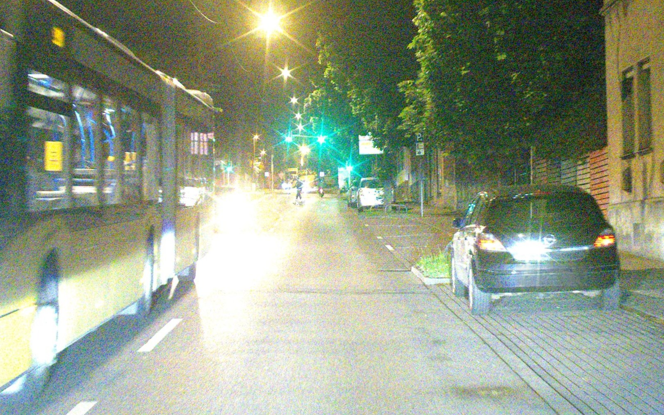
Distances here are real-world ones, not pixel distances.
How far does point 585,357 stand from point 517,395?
2233 millimetres

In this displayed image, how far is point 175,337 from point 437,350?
9.03 ft

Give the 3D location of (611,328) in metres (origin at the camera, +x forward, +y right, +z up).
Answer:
(14.68, 2.92, -1.26)

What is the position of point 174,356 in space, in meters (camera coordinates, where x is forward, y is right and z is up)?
(12.65, -1.41, -1.33)

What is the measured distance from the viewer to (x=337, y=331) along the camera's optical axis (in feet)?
48.3

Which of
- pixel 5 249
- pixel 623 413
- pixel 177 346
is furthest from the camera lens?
pixel 177 346

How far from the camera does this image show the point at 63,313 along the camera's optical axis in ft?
33.7

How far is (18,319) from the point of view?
8.53 meters

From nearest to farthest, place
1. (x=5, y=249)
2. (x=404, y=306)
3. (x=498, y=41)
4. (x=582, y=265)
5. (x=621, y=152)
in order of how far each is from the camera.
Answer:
(x=5, y=249)
(x=582, y=265)
(x=404, y=306)
(x=498, y=41)
(x=621, y=152)

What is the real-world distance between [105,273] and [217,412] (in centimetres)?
264

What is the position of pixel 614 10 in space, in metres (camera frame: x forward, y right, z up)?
(31.73, 6.38, 4.41)

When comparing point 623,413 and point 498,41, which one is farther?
point 498,41

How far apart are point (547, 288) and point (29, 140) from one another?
318 inches

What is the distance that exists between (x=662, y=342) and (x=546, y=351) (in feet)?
3.86

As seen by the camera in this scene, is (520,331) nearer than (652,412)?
No

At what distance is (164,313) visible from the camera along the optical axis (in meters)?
16.3

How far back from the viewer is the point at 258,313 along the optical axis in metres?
16.8

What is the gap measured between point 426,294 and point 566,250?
174 inches

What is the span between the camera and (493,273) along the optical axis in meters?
15.6

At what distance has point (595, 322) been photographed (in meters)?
15.3

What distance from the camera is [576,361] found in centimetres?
1226

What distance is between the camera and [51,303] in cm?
951

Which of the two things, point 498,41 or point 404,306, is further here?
point 498,41
